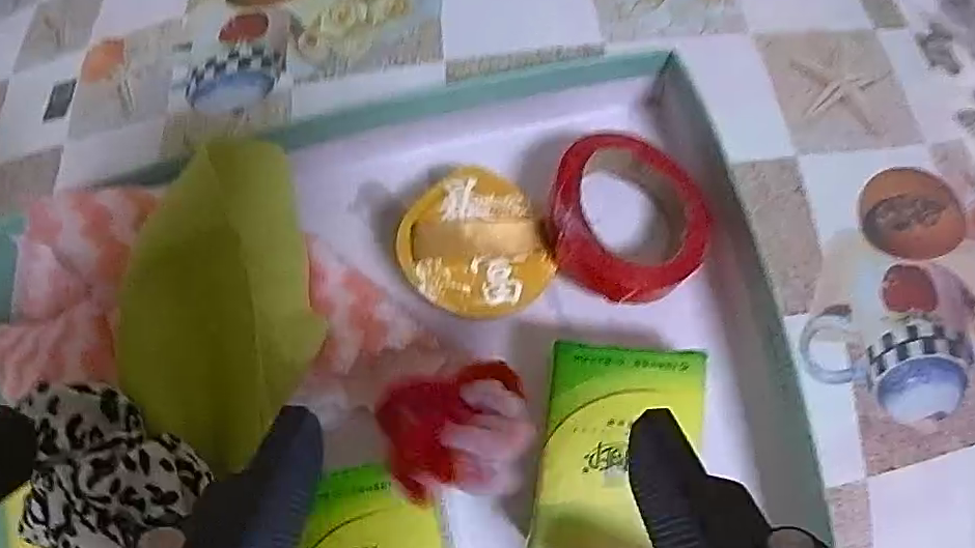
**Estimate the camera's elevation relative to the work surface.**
8.3 inches

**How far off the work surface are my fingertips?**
3.0 inches

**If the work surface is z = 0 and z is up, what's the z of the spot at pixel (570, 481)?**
1.1 inches

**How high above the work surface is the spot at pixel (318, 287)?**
0.7 inches

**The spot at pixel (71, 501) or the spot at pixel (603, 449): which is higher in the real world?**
the spot at pixel (71, 501)

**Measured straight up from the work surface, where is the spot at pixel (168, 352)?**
2.5 inches

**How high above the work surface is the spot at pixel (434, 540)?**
1.0 inches

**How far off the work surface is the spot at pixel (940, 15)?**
0.0 inches

